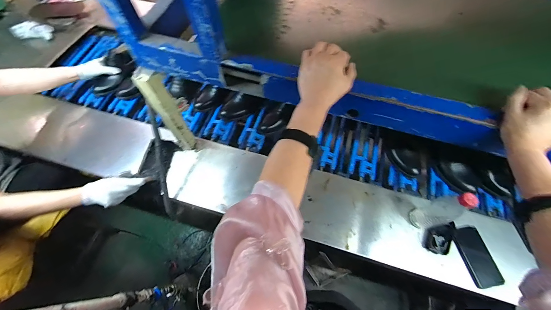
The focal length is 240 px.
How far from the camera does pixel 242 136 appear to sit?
92.1 centimetres

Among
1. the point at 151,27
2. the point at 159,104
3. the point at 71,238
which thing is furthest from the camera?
the point at 71,238

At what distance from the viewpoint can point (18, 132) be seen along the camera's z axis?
3.089ft

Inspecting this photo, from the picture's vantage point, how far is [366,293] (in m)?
1.267

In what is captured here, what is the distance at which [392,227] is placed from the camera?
2.476ft

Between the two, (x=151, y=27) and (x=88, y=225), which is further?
(x=88, y=225)

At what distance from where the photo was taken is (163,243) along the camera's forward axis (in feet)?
4.508

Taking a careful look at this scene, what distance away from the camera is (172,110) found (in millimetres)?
682

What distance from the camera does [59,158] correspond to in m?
0.850

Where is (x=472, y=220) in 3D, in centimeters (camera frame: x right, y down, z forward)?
(61.2, 20.3, 75.6)

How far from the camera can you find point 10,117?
3.045 ft

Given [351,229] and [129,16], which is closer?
[129,16]

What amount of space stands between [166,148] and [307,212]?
20.61 inches

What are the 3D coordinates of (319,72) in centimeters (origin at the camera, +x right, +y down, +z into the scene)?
(7.7, -14.4, 42.3)

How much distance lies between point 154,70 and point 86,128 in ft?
1.820

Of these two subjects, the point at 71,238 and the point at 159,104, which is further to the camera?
the point at 71,238

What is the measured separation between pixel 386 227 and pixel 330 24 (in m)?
0.602

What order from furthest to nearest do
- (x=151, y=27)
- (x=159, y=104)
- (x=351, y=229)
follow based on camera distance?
(x=351, y=229) → (x=159, y=104) → (x=151, y=27)

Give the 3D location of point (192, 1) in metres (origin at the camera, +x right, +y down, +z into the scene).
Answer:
(-0.132, -0.244, 0.388)

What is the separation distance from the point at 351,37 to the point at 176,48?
1.276ft

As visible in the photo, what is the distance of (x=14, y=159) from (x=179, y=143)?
75.2 cm

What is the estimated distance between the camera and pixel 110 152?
0.874m

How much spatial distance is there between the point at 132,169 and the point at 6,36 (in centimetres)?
93.6
